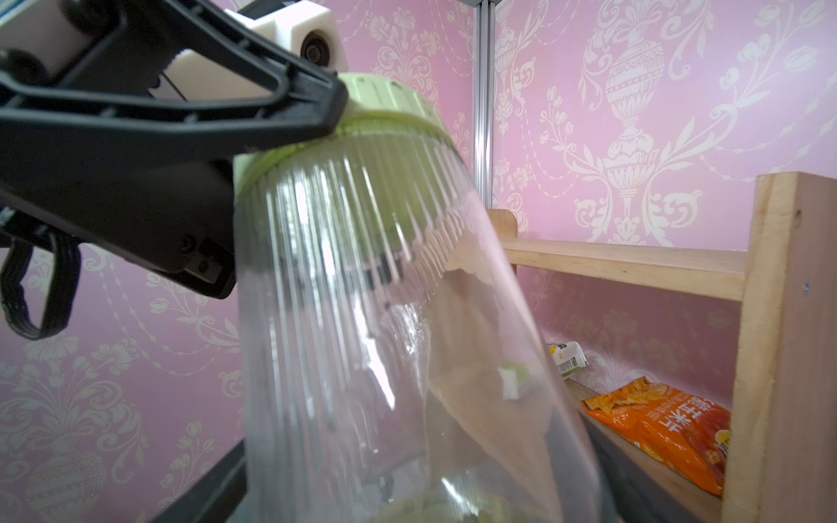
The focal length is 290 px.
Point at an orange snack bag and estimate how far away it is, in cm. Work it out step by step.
Location: (672, 423)
Edge pixels: (648, 454), (685, 393)
Size in the image = √((685 - 648)² + (454 - 393)²) = 71 px
Real size ≈ 8.1 cm
Distance = focal length · real size / size in the image = 290 · 8.1 / 71 = 33.1 cm
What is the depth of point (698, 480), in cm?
27.6
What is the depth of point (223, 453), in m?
0.527
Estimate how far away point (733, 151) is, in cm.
36.0
